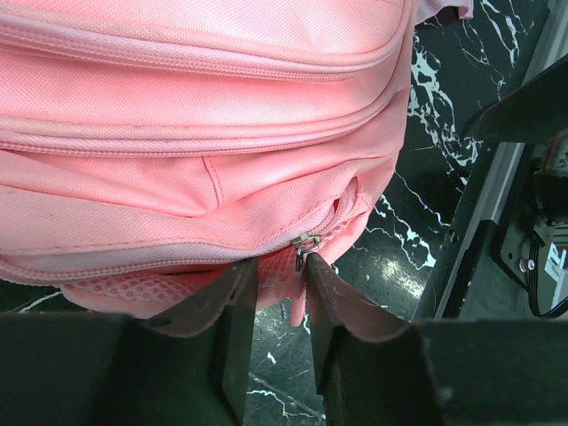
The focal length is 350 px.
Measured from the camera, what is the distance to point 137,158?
118 mm

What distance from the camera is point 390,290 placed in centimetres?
24.9

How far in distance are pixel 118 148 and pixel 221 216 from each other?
0.04m

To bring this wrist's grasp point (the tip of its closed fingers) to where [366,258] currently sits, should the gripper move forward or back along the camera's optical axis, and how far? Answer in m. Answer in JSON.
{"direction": "forward", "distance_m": 0.092}

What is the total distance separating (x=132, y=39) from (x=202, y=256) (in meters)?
0.07

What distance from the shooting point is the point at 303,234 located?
13.9cm

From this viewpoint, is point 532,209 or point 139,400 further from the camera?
point 532,209

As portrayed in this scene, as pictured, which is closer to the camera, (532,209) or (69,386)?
(69,386)

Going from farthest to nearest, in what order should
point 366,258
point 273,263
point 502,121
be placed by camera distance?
point 366,258
point 502,121
point 273,263

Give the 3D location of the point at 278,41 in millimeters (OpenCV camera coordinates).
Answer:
(-3, -65, 127)

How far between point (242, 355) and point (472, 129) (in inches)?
12.10

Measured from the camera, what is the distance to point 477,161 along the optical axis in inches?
12.46

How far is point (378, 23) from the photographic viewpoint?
0.15 m

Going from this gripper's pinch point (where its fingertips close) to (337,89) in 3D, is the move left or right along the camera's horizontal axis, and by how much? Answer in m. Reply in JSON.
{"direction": "right", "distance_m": 0.026}

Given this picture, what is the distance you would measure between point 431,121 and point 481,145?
0.07 metres

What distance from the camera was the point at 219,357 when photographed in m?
0.07

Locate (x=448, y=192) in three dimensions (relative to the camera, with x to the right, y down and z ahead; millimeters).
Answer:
(138, -20, 290)

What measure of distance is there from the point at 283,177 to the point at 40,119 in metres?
0.08

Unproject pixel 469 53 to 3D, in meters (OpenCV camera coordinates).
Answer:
(0.175, -0.154, 0.324)

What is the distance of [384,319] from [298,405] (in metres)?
0.16

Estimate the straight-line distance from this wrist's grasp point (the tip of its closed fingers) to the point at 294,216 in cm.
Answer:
2.4

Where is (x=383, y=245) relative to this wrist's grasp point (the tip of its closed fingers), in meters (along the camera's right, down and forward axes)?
(0.073, 0.002, 0.101)

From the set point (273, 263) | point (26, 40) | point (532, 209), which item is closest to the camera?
point (26, 40)

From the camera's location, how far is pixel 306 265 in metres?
0.14

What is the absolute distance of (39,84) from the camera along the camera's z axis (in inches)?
3.88

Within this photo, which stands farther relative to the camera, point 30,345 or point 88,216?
point 88,216

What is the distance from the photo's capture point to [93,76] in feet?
0.34
